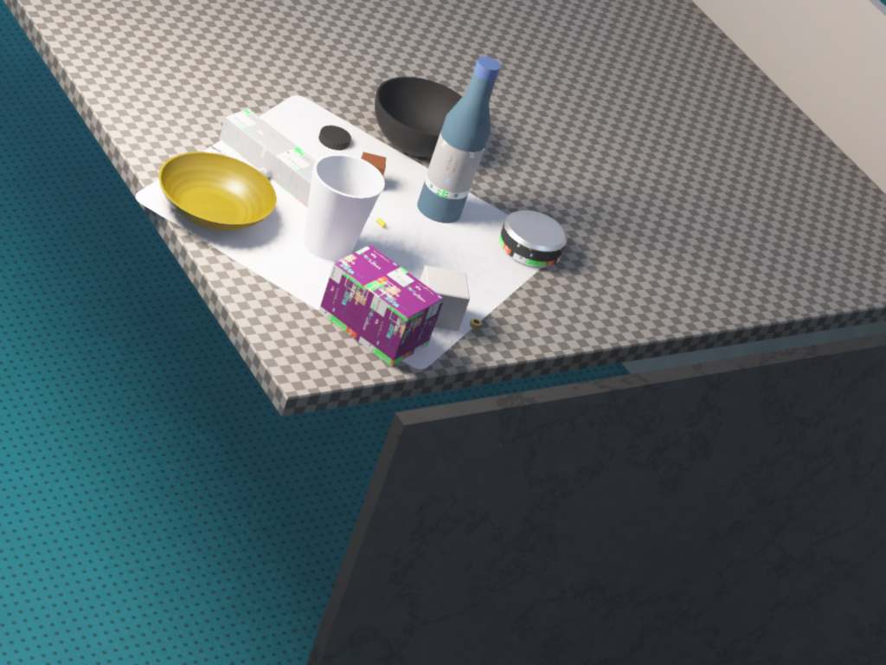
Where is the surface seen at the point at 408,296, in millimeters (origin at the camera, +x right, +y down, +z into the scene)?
(-40, -42, 2683)

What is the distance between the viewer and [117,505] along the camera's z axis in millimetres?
3304

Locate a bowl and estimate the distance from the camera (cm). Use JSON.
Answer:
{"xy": [414, 112], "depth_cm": 312.1}

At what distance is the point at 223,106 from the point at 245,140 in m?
0.117

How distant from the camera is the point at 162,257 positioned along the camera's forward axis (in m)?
3.797

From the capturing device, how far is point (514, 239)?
115.06 inches

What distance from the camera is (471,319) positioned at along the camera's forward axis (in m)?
2.800

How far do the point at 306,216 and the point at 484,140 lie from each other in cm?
25.6

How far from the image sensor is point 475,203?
3018mm

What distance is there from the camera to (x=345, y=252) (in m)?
2.824

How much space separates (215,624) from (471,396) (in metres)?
0.741

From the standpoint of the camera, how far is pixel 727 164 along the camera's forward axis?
328.7 cm

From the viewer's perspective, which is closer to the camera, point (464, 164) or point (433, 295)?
point (433, 295)

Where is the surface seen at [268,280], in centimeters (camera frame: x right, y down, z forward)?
(-21.2, -6.3, 275.8)

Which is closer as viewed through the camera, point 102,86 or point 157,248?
point 102,86

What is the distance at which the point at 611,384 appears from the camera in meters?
2.527

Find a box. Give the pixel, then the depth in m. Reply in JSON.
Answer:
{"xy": [381, 305], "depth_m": 2.669}

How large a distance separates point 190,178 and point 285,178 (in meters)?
0.127

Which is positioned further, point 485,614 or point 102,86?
point 102,86
